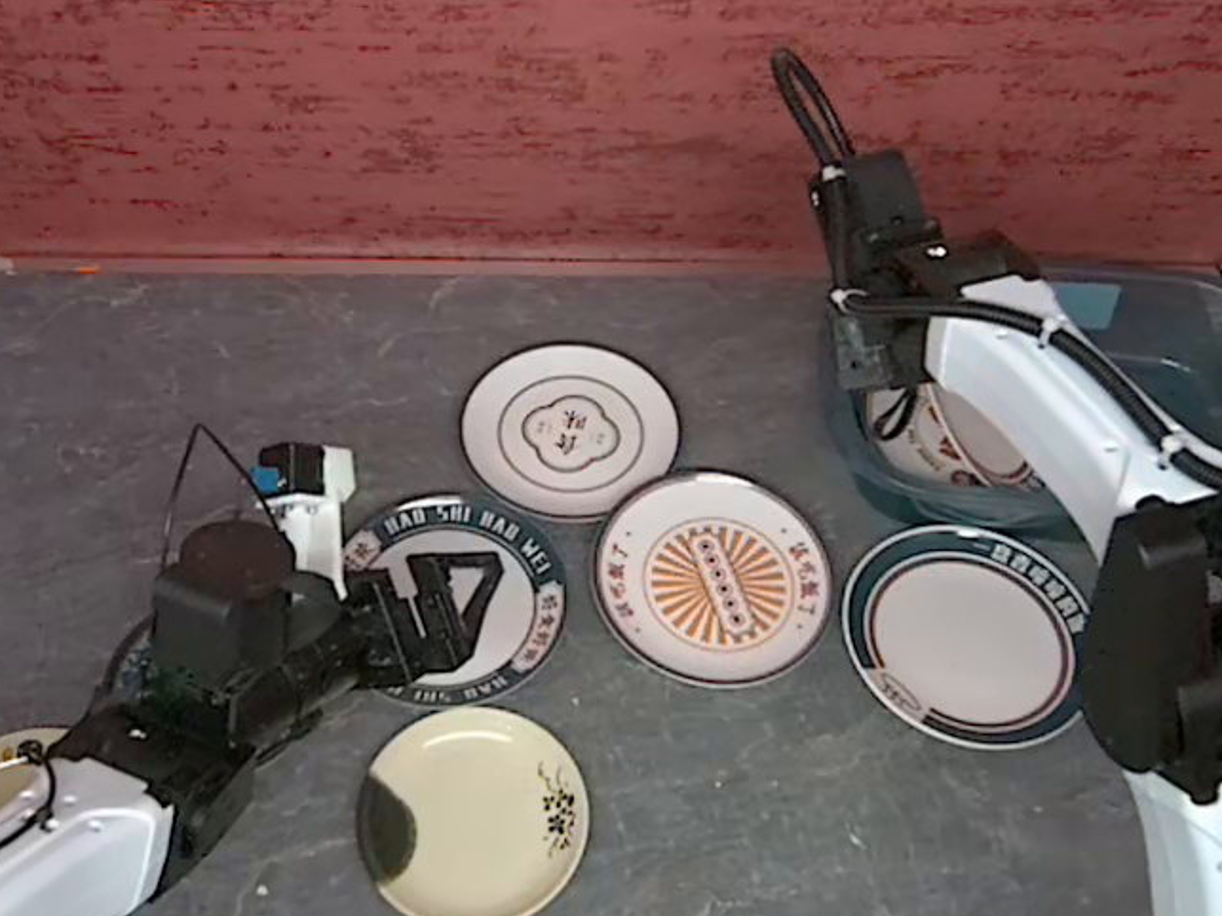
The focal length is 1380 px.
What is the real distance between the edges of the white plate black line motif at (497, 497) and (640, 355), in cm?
17.9
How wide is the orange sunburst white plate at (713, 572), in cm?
17.8
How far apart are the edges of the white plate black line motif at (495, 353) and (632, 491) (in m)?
0.17
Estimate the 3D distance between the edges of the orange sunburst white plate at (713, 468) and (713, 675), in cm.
16.5
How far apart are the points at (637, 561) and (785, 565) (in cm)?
11.2
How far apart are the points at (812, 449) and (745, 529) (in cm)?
10.6
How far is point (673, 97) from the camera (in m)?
1.13
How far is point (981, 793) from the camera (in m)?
0.93
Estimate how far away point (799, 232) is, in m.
1.25
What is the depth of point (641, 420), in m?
1.13
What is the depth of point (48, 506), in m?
1.08
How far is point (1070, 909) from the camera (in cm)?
88.5
